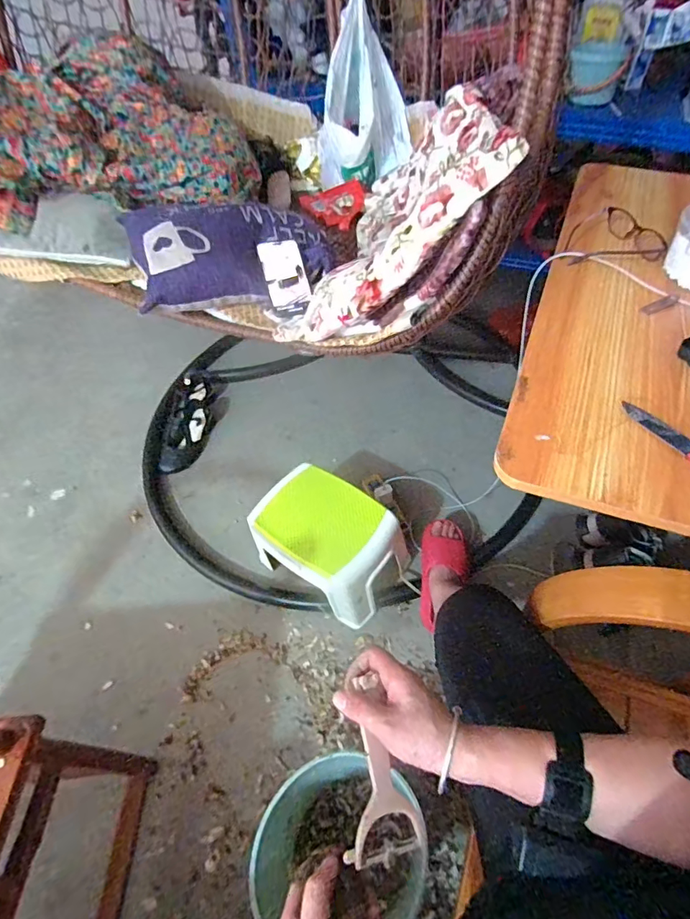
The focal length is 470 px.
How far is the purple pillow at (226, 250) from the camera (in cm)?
86.8
